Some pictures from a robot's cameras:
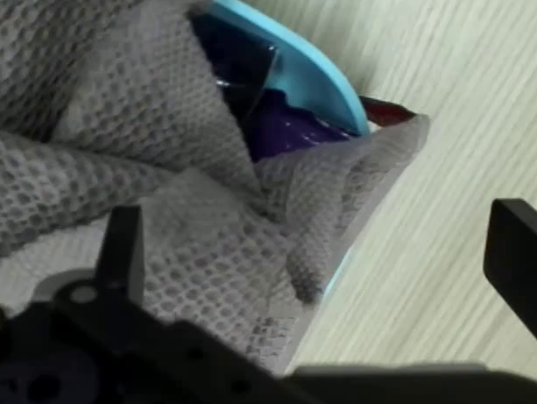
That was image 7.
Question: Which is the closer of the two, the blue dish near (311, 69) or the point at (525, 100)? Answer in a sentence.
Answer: The blue dish near (311, 69) is closer to the camera.

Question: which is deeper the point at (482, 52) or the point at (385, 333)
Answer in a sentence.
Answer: The point at (385, 333) is the more distant one.

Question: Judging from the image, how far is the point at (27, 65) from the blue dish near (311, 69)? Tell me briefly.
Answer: Around 9.4 centimeters.

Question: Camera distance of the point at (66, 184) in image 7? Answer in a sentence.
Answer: I'd estimate 18.3 centimeters.

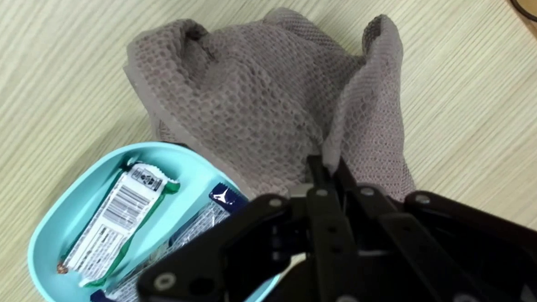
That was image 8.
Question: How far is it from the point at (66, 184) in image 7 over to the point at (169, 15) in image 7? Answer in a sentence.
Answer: That's roughly 5.8 centimeters.

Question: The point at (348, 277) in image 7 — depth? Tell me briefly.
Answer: Looks like 28.9 centimeters.

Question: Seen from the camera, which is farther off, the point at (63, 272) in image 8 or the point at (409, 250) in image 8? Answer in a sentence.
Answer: The point at (63, 272) in image 8 is further away.

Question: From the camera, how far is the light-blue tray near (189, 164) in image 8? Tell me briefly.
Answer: Maybe 28.6 centimeters.

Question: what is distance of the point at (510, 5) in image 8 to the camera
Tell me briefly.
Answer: Looks like 27.8 centimeters.

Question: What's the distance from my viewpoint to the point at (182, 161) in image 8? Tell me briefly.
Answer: Somewhere near 28.4 centimeters.

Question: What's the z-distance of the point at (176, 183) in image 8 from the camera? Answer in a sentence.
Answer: Its depth is about 26.9 centimeters.

